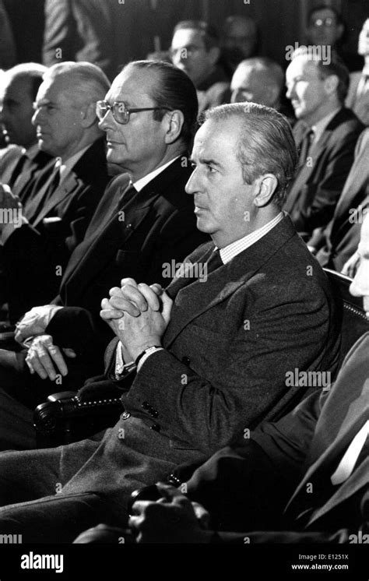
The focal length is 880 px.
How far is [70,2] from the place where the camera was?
19.9 feet

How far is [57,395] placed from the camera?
2617 mm

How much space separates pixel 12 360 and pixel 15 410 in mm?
186

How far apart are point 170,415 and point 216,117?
2.59 ft

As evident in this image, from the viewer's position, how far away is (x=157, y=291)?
246 cm

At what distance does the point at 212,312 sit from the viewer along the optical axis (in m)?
2.33

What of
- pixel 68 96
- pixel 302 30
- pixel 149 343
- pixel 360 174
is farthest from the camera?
pixel 302 30

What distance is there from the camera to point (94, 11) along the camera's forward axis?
607 cm

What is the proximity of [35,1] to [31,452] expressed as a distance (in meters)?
4.09

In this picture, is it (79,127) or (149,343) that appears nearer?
(149,343)

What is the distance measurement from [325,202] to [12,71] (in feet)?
6.03

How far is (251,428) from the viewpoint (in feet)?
7.15

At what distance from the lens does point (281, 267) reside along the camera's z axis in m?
2.26

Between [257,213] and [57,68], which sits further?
[57,68]

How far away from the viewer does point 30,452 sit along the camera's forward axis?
8.33 feet

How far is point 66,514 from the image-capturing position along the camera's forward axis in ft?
7.25

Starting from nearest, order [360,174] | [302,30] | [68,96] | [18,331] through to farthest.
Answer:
1. [18,331]
2. [68,96]
3. [360,174]
4. [302,30]

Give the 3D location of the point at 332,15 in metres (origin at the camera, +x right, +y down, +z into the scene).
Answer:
(0.97, -1.80, 5.75)

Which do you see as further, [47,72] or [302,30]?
[302,30]

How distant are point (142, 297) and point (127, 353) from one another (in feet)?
0.71

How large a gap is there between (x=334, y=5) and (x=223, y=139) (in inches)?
155

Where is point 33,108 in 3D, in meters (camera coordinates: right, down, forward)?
(-0.74, -0.89, 4.30)

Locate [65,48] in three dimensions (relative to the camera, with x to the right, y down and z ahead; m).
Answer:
(-0.82, -1.66, 6.06)
